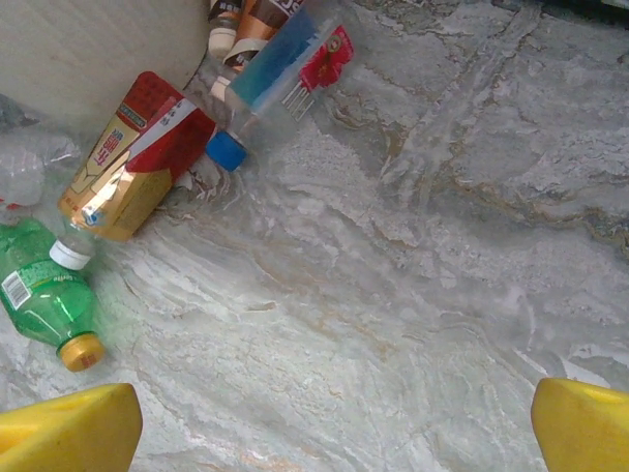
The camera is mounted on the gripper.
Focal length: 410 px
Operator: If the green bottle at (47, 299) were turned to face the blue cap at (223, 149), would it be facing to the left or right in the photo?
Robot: Right.
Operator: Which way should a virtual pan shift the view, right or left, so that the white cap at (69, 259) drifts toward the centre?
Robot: Left.
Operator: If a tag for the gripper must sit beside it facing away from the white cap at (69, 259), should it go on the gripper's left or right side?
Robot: Right.
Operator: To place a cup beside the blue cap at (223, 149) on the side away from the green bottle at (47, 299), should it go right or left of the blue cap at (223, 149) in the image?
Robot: Right.
